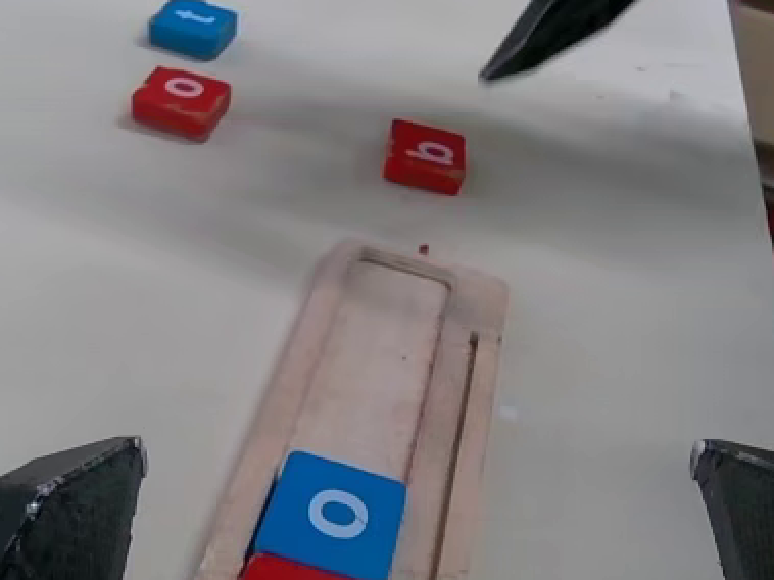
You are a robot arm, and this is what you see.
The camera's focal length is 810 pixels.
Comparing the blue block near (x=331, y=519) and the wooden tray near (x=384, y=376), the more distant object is the wooden tray.
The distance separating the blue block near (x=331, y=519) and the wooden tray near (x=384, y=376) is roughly 55 millimetres.
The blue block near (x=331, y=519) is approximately 30 millimetres in width.
